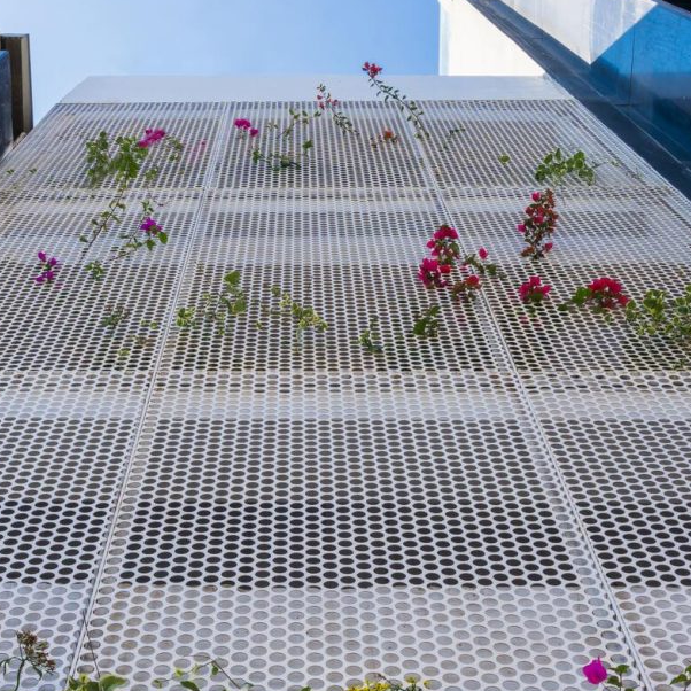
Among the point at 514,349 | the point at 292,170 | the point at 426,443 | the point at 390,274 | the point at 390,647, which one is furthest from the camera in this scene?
the point at 292,170

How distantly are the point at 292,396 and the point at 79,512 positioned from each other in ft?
2.63

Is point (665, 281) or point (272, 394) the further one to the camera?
point (665, 281)

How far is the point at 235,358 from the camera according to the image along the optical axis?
326 centimetres

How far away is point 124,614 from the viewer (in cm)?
205

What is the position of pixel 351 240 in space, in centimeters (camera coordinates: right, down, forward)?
(3, -45, 435)

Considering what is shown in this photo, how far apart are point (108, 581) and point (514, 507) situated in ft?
3.18

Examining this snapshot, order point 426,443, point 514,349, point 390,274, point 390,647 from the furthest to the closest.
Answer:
point 390,274, point 514,349, point 426,443, point 390,647

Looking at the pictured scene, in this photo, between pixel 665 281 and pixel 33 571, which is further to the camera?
pixel 665 281

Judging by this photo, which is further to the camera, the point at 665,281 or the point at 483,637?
the point at 665,281

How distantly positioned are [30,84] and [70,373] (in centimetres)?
492

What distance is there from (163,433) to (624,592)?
130 cm

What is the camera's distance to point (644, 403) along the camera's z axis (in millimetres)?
2987

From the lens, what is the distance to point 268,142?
229 inches

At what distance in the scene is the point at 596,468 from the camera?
2634mm

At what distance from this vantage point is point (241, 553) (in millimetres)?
2257

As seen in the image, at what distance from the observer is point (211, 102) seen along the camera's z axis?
6.76 meters

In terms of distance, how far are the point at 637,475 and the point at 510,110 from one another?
4.39 metres

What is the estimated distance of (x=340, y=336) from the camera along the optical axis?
343cm

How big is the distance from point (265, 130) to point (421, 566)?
4.26 metres

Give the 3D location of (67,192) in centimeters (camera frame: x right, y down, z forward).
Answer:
(-135, -74, 496)

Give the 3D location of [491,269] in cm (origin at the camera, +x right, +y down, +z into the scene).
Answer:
(56, -29, 393)

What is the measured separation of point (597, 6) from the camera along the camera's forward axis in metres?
7.94
